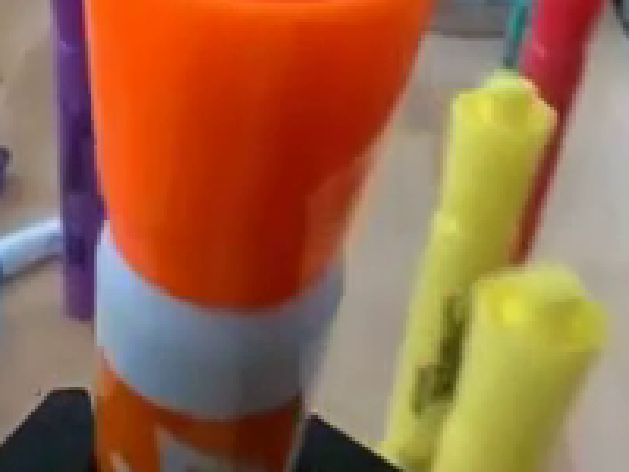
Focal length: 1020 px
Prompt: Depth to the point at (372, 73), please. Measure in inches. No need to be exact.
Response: Depth: 2 inches.

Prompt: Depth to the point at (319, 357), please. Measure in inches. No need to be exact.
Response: Depth: 3 inches.

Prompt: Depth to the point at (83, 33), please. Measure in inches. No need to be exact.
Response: Depth: 10 inches.

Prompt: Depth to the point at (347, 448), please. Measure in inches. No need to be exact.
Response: Depth: 4 inches.

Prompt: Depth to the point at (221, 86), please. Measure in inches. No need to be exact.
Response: Depth: 2 inches.

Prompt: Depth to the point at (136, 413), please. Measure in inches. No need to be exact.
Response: Depth: 3 inches.

